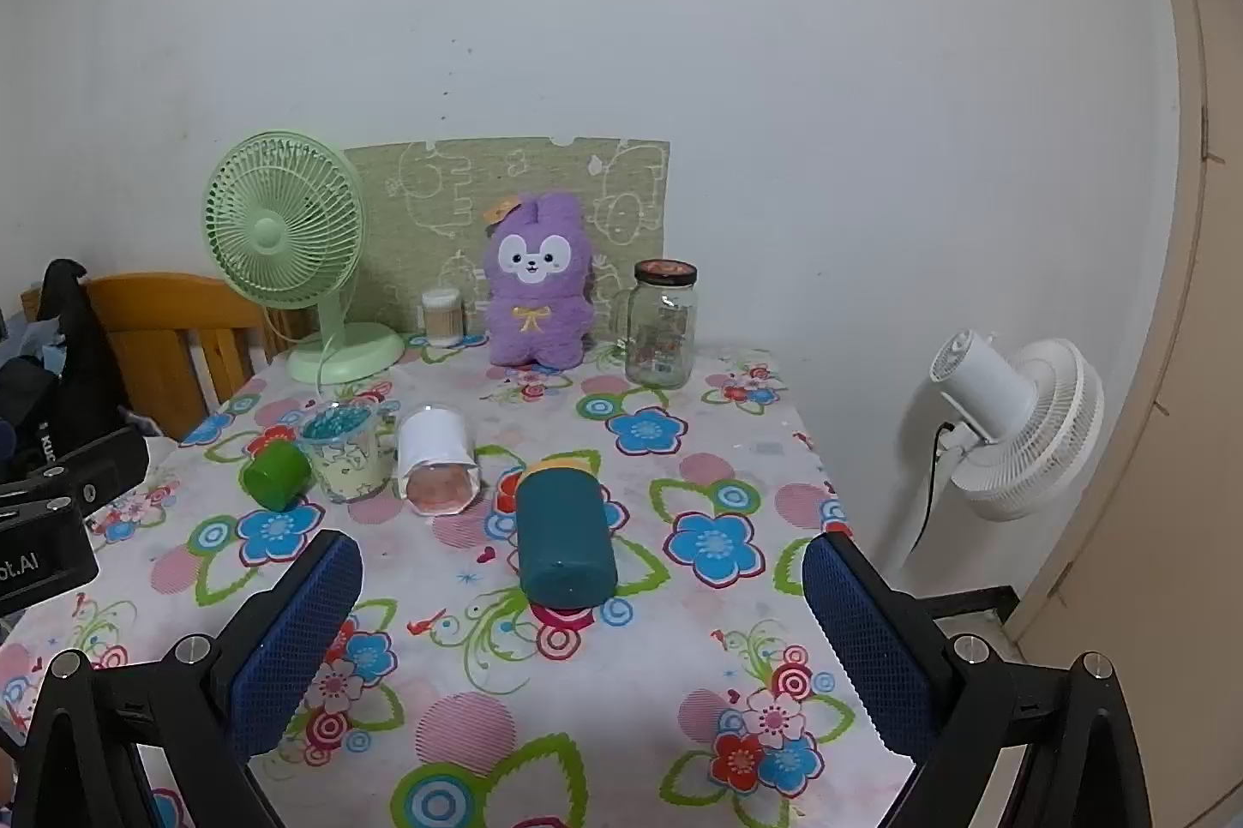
[request] If this photo were flipped horizontally, left to right, would the purple plush toy be on the right or left side of the white fan seen at (x=1031, y=408)?
[reply] Right
[request] If a tool must reach the purple plush toy from the side facing the green desk fan seen at (x=284, y=219), is that left or right, from the camera's view?
[reply] Left
[request] If the image were rotated 180 degrees, which side would the green desk fan seen at (x=284, y=219) be on, right or left?
[reply] Right
[request] Reading the photo as a north-up map, which of the green desk fan seen at (x=284, y=219) or the white fan seen at (x=1031, y=408) would you reach first when walking in from its northern edge?
[reply] The green desk fan
